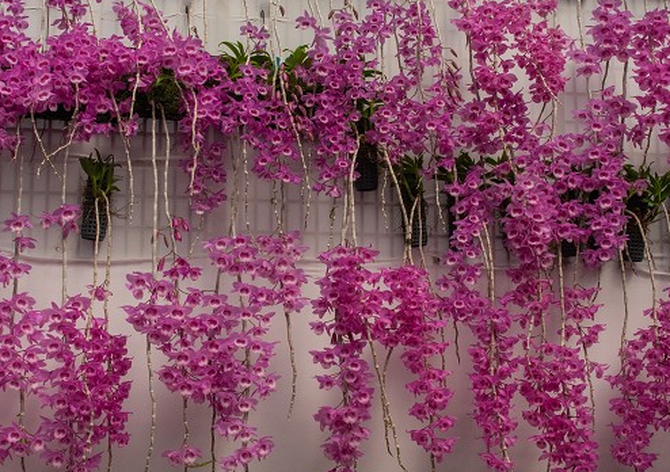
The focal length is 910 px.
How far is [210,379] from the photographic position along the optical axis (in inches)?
74.0

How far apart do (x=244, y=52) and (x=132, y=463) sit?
3.22ft

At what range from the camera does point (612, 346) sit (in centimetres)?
224

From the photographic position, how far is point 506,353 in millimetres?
2046

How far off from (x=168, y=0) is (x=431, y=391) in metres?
1.14

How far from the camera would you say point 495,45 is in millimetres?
2141

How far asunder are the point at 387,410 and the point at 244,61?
0.87 meters

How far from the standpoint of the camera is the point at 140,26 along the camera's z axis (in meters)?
2.12

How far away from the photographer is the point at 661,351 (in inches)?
81.5

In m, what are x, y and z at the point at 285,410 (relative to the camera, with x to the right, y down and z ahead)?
(-0.12, 0.40, 2.10)

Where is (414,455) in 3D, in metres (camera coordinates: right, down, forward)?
(0.18, 0.51, 2.12)

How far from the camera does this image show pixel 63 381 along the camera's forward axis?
184cm

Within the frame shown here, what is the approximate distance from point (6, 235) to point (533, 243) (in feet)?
3.94

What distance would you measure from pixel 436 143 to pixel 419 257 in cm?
27

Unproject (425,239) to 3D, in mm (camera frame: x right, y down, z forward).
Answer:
(215, 9, 2187)

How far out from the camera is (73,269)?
6.84ft

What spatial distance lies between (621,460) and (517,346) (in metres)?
0.35

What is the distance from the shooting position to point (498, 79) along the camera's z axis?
6.92ft
